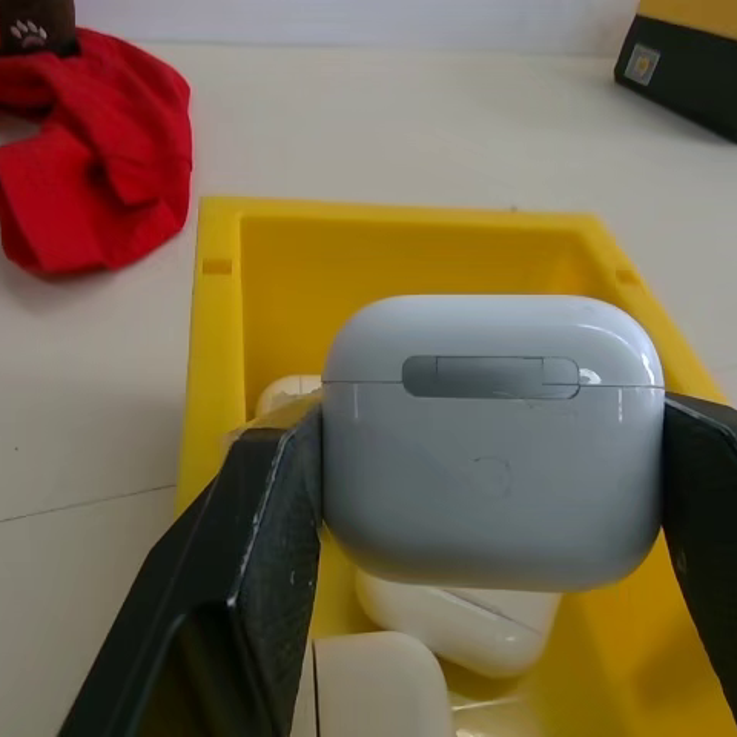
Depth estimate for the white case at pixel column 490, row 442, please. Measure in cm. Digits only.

8.5

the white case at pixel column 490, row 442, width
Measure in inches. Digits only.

1.9

